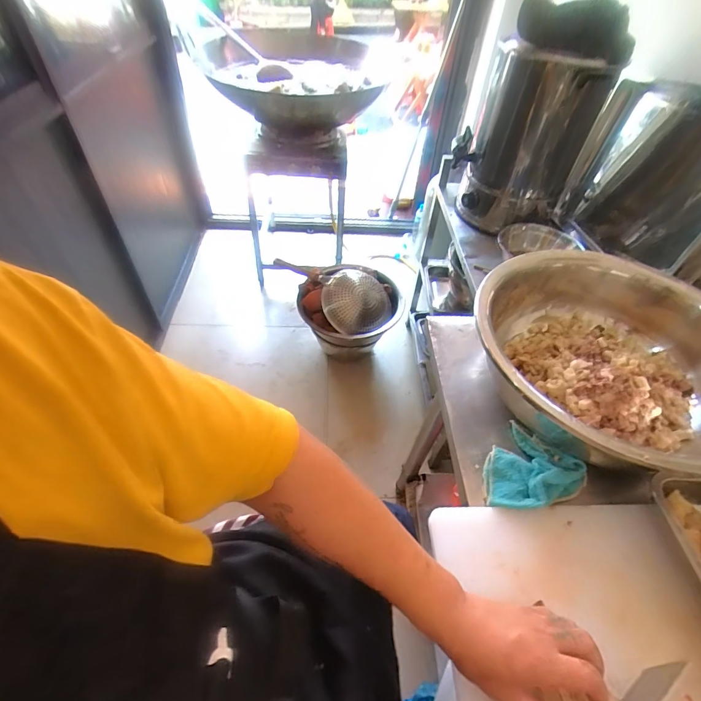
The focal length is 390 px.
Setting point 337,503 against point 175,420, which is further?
point 337,503

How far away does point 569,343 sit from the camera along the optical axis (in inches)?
27.04

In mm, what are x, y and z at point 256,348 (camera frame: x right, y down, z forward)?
(-424, -10, 1769)

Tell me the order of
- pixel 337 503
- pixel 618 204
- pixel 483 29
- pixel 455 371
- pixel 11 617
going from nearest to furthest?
pixel 11 617 < pixel 337 503 < pixel 455 371 < pixel 618 204 < pixel 483 29

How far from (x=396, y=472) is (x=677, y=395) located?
946mm

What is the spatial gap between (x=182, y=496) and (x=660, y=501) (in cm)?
57.7

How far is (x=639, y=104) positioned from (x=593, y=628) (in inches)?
50.71

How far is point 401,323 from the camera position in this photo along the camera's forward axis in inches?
71.53

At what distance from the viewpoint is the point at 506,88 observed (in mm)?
995

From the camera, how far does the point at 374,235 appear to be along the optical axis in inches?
88.62

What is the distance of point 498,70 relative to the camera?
1036mm

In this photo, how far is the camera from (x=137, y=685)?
0.676 ft

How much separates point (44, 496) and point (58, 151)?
121.5 cm

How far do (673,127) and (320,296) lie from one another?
1.172m

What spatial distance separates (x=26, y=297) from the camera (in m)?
0.197

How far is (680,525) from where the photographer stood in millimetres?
482

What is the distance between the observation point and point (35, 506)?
180 millimetres

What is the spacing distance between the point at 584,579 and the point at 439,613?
21.5cm

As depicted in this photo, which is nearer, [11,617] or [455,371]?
[11,617]

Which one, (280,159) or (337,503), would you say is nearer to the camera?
(337,503)

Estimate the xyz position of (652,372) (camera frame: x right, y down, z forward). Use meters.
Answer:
(0.512, 0.037, 0.661)

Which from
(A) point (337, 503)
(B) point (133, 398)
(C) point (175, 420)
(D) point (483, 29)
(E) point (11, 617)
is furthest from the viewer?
(D) point (483, 29)

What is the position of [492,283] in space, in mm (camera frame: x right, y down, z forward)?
(233, -109, 639)
